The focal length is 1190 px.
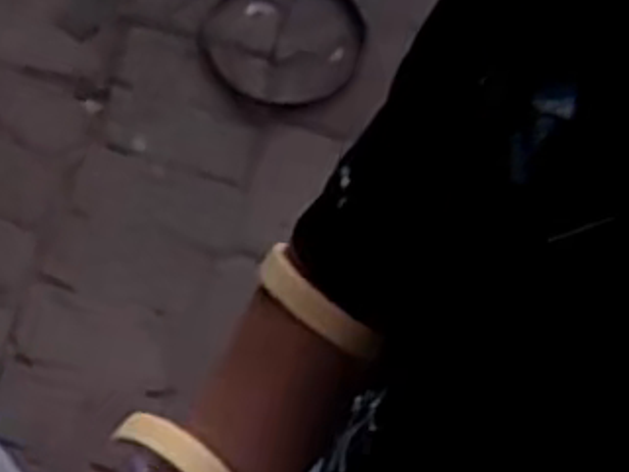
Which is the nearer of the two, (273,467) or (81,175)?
(273,467)

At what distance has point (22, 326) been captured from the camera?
1.609m

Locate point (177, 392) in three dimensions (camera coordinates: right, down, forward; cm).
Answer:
(-18.9, 21.4, 162.4)

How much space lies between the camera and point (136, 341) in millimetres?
1633

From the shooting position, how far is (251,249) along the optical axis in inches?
67.53

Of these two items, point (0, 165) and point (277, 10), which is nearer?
point (0, 165)

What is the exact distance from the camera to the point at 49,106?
178.0 centimetres

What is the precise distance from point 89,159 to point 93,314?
0.825 feet

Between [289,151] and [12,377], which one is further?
[289,151]

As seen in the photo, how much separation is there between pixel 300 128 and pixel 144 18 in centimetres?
40.1

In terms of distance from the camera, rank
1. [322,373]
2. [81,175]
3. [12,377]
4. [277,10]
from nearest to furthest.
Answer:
[322,373] < [12,377] < [81,175] < [277,10]

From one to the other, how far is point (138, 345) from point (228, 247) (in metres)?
0.196

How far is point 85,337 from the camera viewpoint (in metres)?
1.624

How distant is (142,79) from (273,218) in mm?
320

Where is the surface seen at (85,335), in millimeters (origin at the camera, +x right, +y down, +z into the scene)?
(-317, 138, 1623)

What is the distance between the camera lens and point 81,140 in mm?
1764

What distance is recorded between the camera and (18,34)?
6.049ft

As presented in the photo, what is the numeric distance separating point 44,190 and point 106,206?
0.315 feet

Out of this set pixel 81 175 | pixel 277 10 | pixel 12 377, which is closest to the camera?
pixel 12 377

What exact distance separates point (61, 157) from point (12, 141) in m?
0.078

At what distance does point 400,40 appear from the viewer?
2.010 metres

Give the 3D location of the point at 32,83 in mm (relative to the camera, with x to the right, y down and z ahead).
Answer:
(-434, -235, 1787)

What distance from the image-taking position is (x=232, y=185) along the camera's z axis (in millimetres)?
1778
